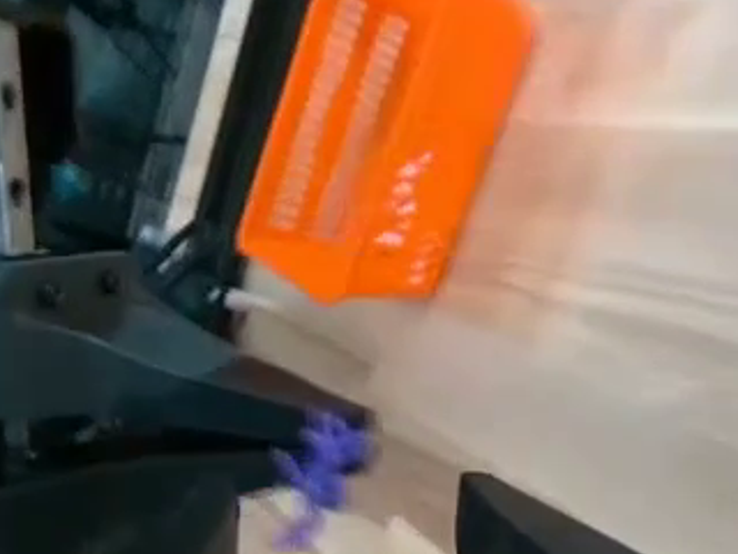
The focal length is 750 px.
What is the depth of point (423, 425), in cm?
33.3
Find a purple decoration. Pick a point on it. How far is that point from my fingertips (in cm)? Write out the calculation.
Where the fingertips would meet: pixel (358, 503), depth ≈ 10.9 cm
Purple decoration: pixel (335, 453), depth ≈ 14.2 cm
Forward = object depth − fingertip depth = 14.2 − 10.9 = 3.3 cm
Right of the fingertips ≈ -0.1 cm
Down from the fingertips ≈ -0.4 cm
Distance = √(forward² + right² + down²) = √(3.3² + (-0.1)² + (-0.4)²) = 3.3 cm
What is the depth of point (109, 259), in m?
0.175
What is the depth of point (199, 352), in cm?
16.3
